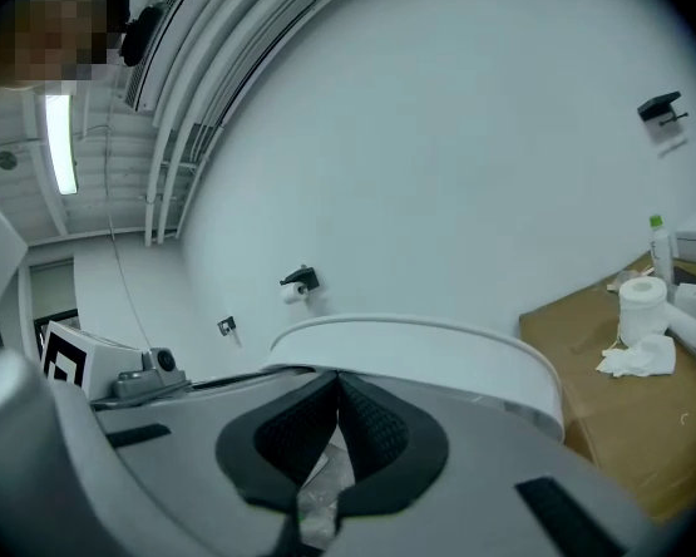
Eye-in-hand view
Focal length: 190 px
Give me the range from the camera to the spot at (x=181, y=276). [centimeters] 203.6 cm
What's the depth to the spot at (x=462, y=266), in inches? 22.5 in
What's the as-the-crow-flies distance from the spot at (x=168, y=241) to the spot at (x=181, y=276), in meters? 0.573 m
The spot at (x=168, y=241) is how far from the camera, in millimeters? 2014 mm
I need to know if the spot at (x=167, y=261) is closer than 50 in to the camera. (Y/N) N
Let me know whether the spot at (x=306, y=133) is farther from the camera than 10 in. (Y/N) Y
